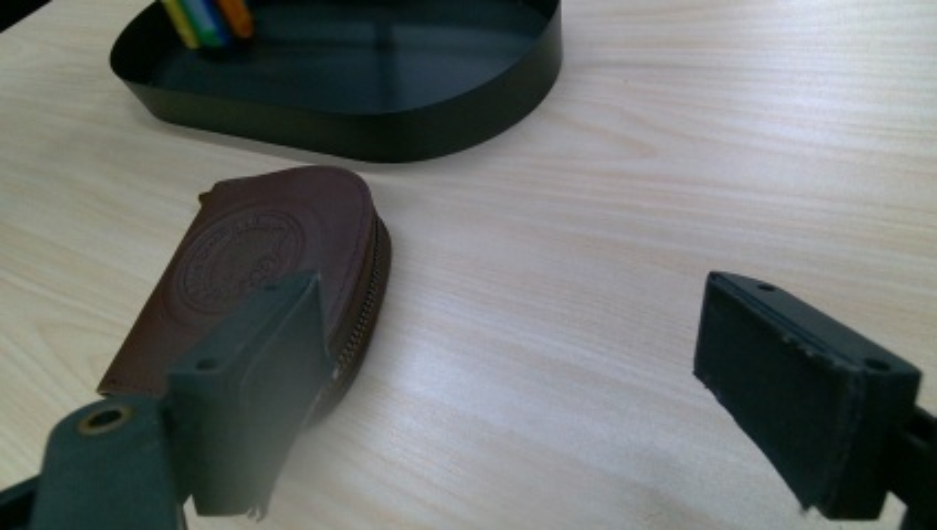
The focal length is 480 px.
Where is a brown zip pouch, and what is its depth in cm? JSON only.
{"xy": [288, 221], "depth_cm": 18.4}
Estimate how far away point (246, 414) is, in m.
0.066
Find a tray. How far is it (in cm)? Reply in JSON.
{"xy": [365, 80], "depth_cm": 27.5}
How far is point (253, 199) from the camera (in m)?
0.196
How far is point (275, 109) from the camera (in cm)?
23.1
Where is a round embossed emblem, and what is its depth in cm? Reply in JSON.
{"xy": [246, 250], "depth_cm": 17.8}
